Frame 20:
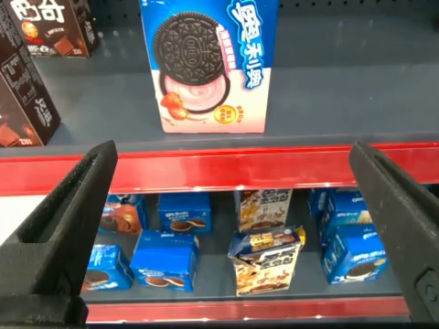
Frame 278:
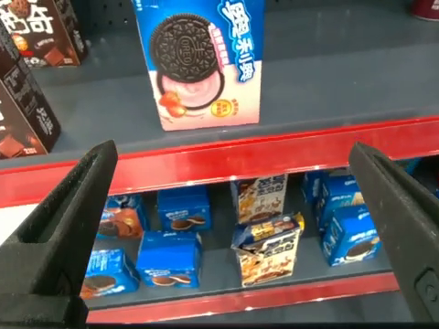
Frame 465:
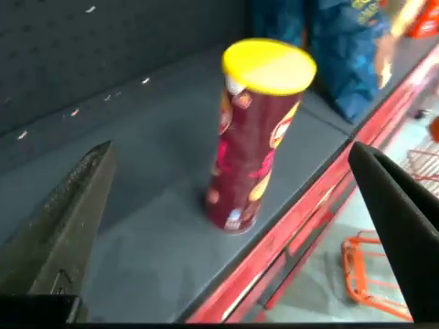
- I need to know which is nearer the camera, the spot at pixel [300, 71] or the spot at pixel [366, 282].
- The spot at pixel [300, 71].
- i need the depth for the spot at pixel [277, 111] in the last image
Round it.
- Approximately 25 centimeters.
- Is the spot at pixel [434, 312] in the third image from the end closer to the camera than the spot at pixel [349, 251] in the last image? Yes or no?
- Yes.
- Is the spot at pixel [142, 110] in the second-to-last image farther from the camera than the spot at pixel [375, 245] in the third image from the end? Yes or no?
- No.
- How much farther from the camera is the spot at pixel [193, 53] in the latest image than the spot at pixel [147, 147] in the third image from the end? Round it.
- 33 centimeters.
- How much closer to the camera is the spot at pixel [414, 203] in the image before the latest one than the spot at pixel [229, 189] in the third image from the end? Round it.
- 18 centimeters.
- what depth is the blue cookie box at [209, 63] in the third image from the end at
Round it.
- Approximately 23 centimeters.
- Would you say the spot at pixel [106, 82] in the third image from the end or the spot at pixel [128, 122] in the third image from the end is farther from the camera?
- The spot at pixel [106, 82] in the third image from the end.
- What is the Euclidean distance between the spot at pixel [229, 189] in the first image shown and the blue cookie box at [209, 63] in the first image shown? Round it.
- Approximately 11 centimeters.
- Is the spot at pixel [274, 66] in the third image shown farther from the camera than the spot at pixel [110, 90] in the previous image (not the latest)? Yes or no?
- No.
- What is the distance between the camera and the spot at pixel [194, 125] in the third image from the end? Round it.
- Approximately 27 centimeters.
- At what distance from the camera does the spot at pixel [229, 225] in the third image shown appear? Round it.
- Approximately 34 centimeters.
